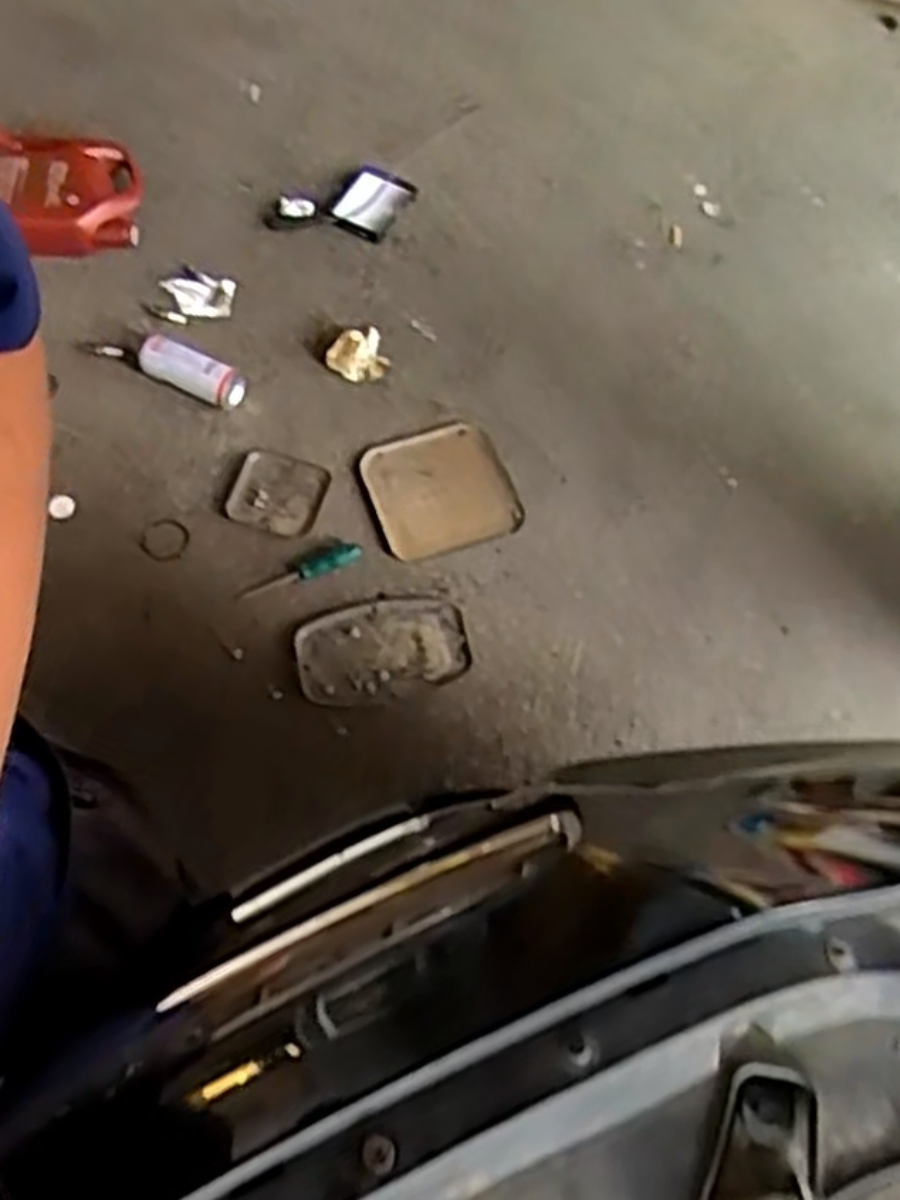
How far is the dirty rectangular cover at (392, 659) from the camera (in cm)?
153.6
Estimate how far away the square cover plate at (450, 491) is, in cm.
164.8
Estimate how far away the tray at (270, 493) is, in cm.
164.4
